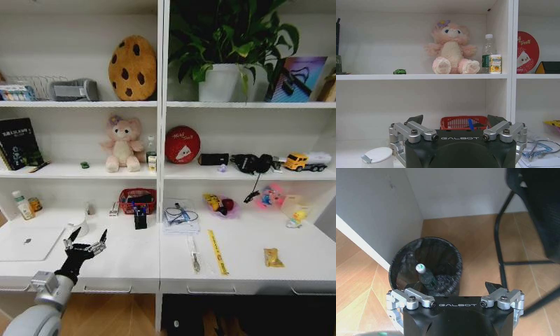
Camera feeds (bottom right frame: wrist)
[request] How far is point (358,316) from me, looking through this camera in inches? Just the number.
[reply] 27.6
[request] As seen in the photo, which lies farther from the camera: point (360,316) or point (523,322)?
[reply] point (360,316)
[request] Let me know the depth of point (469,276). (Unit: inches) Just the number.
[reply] 29.5
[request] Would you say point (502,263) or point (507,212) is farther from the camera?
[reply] point (507,212)
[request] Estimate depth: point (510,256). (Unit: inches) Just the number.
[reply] 30.5
